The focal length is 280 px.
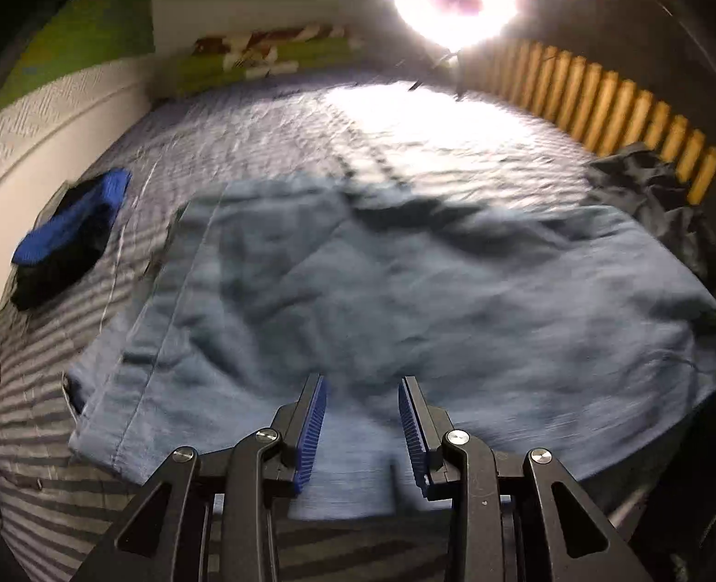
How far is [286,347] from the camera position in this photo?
179mm

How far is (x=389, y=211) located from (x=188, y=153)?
1.407 ft

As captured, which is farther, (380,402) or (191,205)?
(191,205)

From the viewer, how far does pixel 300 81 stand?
2.758ft

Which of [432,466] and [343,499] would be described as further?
[343,499]

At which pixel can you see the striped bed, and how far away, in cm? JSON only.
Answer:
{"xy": [314, 131], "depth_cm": 42.9}

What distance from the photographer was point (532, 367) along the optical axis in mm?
159

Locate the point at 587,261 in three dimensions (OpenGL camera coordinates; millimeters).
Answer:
(237, 34, -221)

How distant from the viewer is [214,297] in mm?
200

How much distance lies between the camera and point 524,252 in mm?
227

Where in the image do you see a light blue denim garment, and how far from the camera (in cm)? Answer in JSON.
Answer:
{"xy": [407, 279], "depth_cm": 20.9}

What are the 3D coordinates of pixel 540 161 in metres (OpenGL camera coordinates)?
(0.356, 0.261, -0.429)

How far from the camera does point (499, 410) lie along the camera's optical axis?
0.464 ft

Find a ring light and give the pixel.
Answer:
[453, 12]

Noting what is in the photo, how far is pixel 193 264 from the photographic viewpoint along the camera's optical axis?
215 mm

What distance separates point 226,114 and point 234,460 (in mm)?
785

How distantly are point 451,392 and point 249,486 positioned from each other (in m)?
0.13

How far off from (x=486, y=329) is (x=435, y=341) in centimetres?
3.9

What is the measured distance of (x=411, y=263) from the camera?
0.22m

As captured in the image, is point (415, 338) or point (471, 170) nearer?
point (415, 338)
